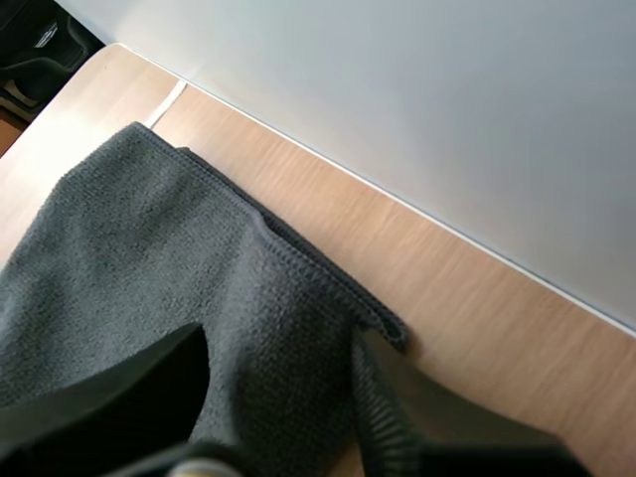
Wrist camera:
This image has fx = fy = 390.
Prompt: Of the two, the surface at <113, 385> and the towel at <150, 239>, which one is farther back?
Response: towel at <150, 239>

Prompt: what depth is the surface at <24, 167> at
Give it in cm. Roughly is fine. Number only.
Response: 35

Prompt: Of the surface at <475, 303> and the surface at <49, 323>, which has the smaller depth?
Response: surface at <475, 303>

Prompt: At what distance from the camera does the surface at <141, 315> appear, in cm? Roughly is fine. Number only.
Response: 16

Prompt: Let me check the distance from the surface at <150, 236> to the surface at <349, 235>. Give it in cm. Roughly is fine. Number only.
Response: 9

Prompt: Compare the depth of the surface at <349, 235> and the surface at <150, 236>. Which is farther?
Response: surface at <150, 236>

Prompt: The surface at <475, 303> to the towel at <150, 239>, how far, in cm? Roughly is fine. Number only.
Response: 14

